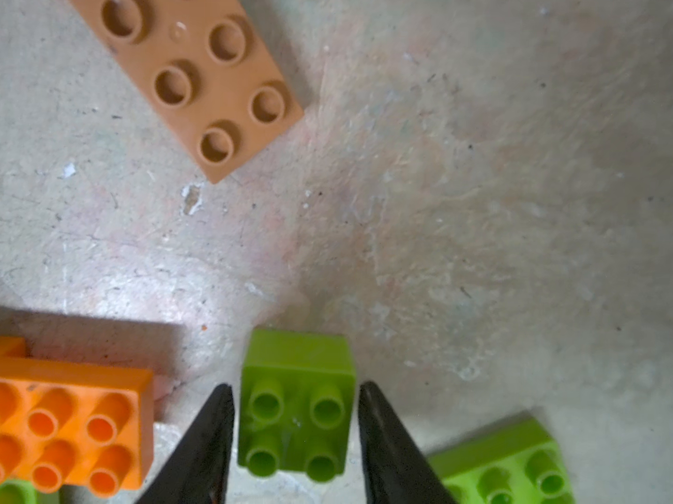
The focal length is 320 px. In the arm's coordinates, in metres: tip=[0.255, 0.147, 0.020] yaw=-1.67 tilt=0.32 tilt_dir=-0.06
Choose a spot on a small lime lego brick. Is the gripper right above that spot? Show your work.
Small lime lego brick: pixel (295, 428)
Where the gripper would land: (295, 402)
Error right in the picture ≈ 0.000 m
Error up in the picture ≈ -0.001 m
Picture right, in the arm's axes = (cos(yaw), sin(yaw)) = (cos(-1.67), sin(-1.67)) = (-0.099, -0.995)
Picture up, in the arm's axes = (-sin(yaw), cos(yaw)) = (0.995, -0.099)
Move = error right × picture right + error up × picture up = 0.000 × (-0.099, -0.995) + (-0.001) × (0.995, -0.099) = (-0.001, 0.000) m
Target = tip + move = (0.255, 0.147) + (-0.001, 0.000) = (0.254, 0.147) m
Distance to move = √((-0.001)² + 0.000²) = 0.001 m
Lined up (within 0.02 m)? 0.001 < 0.02, so yes
